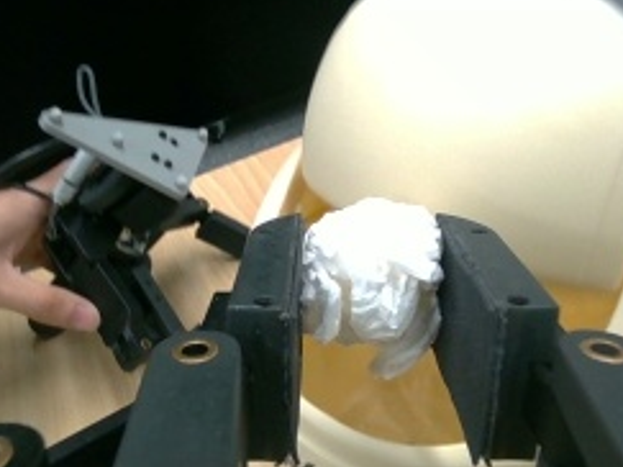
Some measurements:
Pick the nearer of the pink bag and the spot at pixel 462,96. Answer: not found
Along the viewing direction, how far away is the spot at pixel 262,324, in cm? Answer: 7.6
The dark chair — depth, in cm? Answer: can't see any dark chair
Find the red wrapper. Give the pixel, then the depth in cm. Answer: not found
